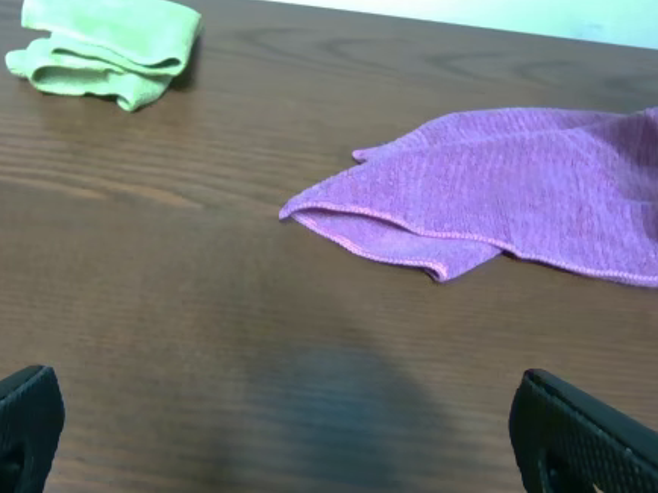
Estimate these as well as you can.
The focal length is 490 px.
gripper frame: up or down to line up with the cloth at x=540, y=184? down
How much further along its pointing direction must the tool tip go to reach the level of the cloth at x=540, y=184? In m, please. 0.279 metres
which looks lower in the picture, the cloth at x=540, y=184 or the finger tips the finger tips
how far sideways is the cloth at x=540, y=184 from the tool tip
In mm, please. 197 millimetres to the right
